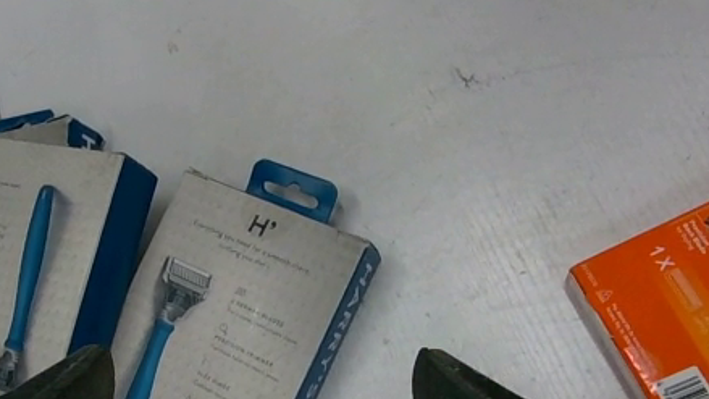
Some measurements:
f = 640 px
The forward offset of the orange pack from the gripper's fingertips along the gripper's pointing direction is 7.6cm.
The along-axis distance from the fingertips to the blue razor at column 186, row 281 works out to 12.7cm.
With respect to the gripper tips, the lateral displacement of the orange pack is 17.7cm right.
